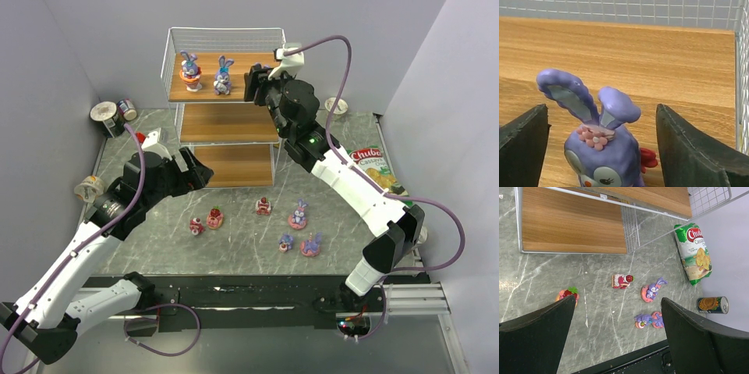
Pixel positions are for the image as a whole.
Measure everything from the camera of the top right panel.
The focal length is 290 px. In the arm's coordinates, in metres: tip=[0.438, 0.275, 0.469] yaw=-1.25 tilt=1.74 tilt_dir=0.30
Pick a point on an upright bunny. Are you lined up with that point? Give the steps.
Upright bunny: pixel (602, 158)
Spot straight below the gripper: (612, 157)
Gap right in the image ≈ 0.003 m
Gap up in the image ≈ -0.033 m
Image right, in the arm's axes = (cos(yaw), sin(yaw)) = (cos(-1.25), sin(-1.25)) = (0.315, -0.949)
Image up, in the arm's axes = (-sin(yaw), cos(yaw)) = (0.949, 0.315)
Move = gap right × image right + gap up × image up = 0.003 × (0.315, -0.949) + (-0.033) × (0.949, 0.315) = (-0.030, -0.013) m
Target = tip + move = (0.438, 0.275) + (-0.030, -0.013) = (0.408, 0.262) m
Length of the move = √((-0.030)² + (-0.013)²) = 0.033 m
Lined up (within 0.02 m)? 0.033 ≥ 0.02, so no
